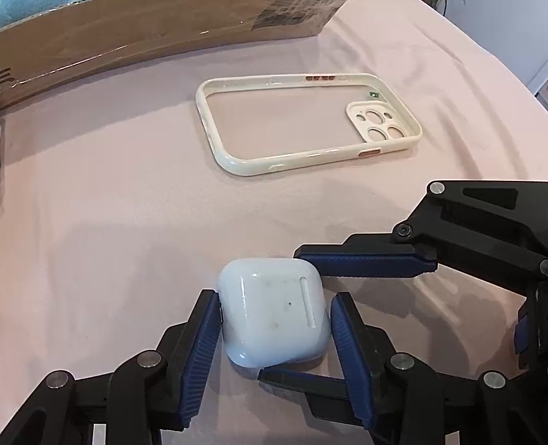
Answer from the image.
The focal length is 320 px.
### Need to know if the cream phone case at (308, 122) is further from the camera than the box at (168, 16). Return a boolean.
true

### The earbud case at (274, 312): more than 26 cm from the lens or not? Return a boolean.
false

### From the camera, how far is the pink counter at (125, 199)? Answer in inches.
5.6 in

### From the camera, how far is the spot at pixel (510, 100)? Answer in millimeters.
347 mm

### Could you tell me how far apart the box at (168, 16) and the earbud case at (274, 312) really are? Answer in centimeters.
17.1 cm

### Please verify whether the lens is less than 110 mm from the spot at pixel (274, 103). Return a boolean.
false

